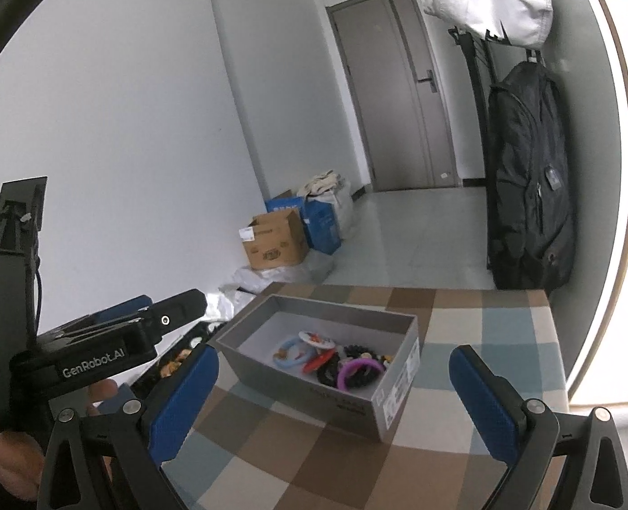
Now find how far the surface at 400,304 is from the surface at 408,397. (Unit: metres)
0.15 meters
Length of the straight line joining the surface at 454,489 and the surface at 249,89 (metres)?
1.78 meters
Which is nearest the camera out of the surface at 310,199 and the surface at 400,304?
the surface at 400,304
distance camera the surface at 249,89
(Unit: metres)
1.40 meters
